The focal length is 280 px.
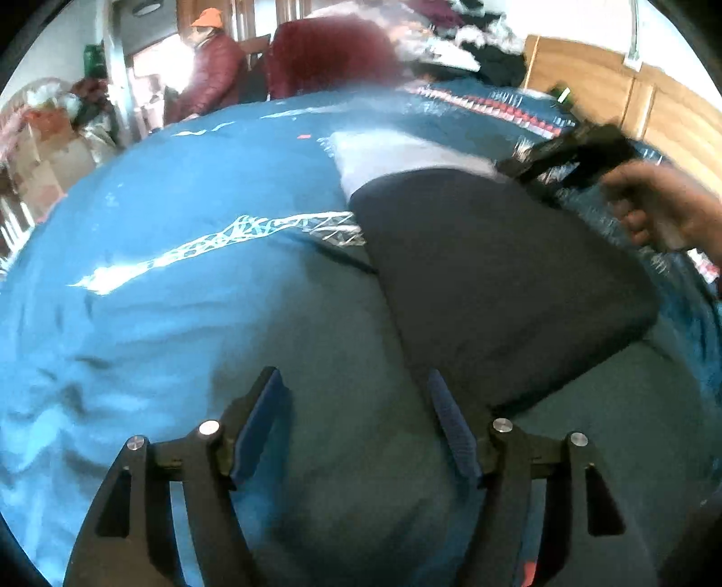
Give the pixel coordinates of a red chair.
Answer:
[334,59]

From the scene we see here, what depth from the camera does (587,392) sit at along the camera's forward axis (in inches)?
4.70

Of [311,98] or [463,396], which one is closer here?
[463,396]

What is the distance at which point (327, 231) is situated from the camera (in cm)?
21.8

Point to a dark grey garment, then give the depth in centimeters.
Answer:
(497, 280), 15.0 centimeters

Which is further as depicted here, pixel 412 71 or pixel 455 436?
pixel 412 71

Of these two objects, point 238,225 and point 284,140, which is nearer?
point 238,225

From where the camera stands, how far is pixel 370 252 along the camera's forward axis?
0.610 feet

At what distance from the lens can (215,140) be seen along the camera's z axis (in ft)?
1.355

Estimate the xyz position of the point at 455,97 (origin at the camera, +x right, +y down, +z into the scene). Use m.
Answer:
(0.342, -0.730, 0.753)

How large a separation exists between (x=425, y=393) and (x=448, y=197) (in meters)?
0.159

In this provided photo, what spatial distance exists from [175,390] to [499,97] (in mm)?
1208

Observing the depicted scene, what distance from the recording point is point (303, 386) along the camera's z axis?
5.30 inches

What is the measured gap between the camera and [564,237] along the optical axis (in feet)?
0.616

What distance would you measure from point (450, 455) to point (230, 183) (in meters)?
0.342

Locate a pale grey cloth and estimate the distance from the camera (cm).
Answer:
[397, 154], 28.2 cm

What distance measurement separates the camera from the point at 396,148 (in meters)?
0.297

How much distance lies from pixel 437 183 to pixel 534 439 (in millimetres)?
216

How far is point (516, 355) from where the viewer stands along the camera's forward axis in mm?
119

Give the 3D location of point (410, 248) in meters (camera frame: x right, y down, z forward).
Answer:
(0.032, -0.034, 0.173)
